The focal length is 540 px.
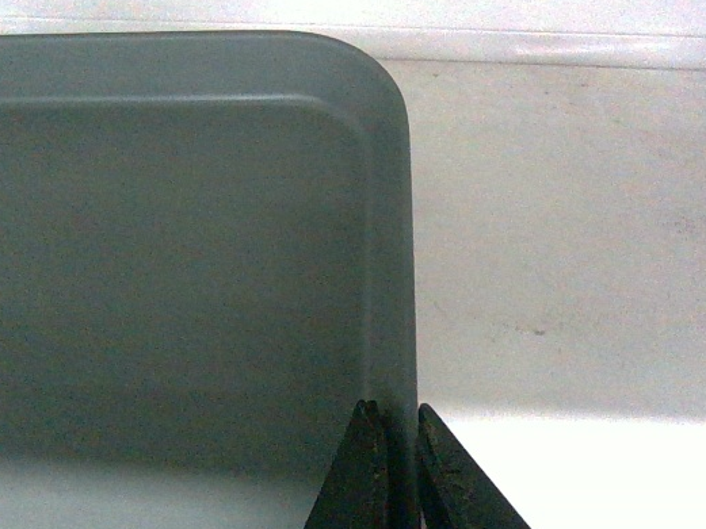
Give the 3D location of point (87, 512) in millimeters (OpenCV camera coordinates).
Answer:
(-49, 46, 96)

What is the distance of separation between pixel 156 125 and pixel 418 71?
0.198 m

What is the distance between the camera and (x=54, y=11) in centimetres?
31.0

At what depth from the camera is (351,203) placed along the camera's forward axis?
134 millimetres

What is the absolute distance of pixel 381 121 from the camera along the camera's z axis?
137 mm

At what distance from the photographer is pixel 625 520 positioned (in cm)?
17.5

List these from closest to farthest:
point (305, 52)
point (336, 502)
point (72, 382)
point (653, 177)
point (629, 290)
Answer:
point (336, 502)
point (72, 382)
point (305, 52)
point (629, 290)
point (653, 177)

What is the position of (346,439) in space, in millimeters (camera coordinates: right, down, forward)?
(-1, 28, 85)

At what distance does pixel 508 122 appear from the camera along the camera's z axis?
29.1 centimetres

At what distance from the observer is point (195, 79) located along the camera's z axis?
0.152 meters

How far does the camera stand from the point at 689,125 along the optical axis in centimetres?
28.9

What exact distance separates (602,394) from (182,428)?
0.161m

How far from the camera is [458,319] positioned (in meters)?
0.220

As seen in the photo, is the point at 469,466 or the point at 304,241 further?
the point at 304,241

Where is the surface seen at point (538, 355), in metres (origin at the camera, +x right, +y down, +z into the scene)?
(0.072, 0.035, 0.211)

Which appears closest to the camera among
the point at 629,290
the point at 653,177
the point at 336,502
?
the point at 336,502

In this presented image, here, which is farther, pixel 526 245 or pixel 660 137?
pixel 660 137

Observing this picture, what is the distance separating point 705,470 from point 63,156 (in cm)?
22.8

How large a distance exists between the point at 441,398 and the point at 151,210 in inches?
4.87

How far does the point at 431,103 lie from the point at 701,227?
0.144 m

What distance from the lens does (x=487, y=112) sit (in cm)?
29.5

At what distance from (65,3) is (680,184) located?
338mm

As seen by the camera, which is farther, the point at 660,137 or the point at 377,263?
the point at 660,137
